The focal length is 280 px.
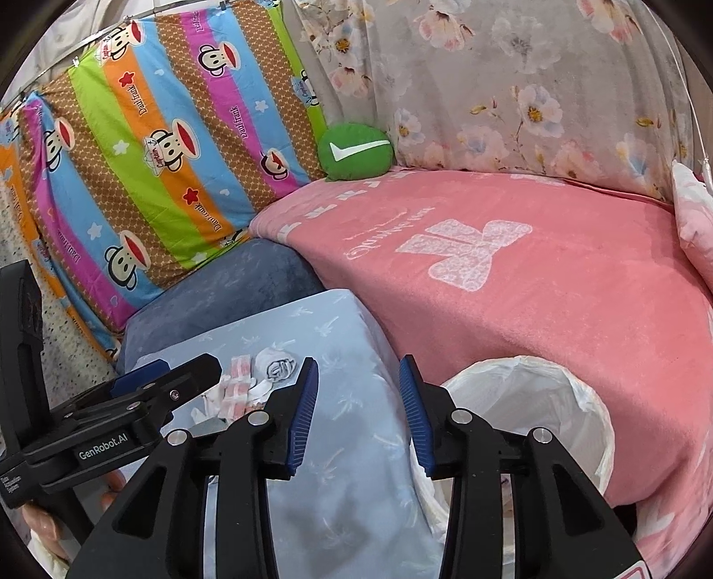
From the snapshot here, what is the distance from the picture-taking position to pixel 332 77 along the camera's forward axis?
95.7 centimetres

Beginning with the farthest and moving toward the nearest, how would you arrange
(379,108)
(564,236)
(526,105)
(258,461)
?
(379,108)
(526,105)
(564,236)
(258,461)

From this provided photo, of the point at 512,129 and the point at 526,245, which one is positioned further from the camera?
the point at 512,129

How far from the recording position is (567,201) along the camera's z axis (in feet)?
1.775

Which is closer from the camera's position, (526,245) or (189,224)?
(526,245)

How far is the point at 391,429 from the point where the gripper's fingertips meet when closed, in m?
0.225

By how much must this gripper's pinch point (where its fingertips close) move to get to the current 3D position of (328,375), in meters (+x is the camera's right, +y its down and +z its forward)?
(-0.048, 0.080, 0.282)

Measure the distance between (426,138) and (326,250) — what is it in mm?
700

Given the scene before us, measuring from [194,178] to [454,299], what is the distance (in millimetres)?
997

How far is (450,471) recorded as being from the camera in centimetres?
6.6

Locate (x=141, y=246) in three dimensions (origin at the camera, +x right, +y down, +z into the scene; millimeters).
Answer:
(-821, -200, 792)

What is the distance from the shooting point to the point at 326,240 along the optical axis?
703mm

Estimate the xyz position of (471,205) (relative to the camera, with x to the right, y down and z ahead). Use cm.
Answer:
(29.6, -24.6, 65.5)

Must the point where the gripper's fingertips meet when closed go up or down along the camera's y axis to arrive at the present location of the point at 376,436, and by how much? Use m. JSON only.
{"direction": "down", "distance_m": 0.131}

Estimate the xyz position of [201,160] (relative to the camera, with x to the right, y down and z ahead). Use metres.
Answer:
(-0.600, -0.531, 0.830)

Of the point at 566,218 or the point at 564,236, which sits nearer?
the point at 564,236

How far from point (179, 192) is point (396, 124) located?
0.924m

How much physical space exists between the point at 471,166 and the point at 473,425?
3.537 feet

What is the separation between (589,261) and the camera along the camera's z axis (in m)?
0.368

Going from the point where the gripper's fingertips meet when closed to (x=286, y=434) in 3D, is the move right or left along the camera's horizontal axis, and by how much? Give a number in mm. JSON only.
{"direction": "left", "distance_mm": 23}

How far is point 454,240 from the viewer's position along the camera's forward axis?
54.2cm

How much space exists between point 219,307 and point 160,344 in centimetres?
21.9

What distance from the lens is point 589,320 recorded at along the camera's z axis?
288mm

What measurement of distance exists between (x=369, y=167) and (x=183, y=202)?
80.9 cm

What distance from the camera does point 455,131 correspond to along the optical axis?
33.07 inches

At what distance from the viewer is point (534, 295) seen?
1.191 ft

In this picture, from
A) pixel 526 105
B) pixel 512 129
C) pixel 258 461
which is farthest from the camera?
pixel 512 129
